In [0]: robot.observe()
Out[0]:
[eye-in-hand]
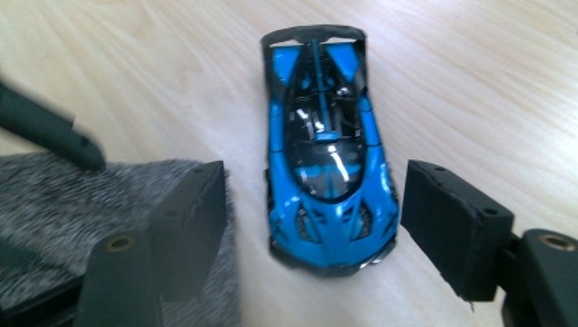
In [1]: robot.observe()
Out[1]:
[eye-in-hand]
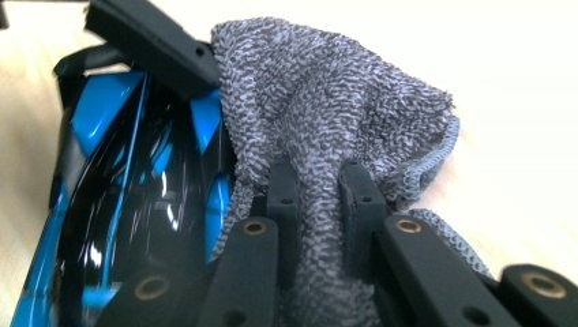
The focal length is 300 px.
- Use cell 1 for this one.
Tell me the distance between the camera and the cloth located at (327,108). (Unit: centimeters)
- approximately 8.7 centimeters
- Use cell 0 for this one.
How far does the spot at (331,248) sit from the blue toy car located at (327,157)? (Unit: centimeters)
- approximately 4.7 centimeters
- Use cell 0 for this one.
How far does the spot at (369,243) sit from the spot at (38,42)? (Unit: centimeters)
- approximately 30.6 centimeters
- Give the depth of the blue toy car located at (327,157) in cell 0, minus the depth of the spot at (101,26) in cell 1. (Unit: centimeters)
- 7.1 centimeters
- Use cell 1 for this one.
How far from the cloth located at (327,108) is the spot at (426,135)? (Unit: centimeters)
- approximately 3.7 centimeters
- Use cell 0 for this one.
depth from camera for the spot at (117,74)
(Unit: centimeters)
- approximately 22.9 centimeters
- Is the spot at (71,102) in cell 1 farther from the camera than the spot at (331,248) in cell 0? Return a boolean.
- false
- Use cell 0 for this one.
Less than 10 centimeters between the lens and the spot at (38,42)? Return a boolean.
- false
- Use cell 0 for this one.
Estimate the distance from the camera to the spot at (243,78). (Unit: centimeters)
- approximately 22.2 centimeters
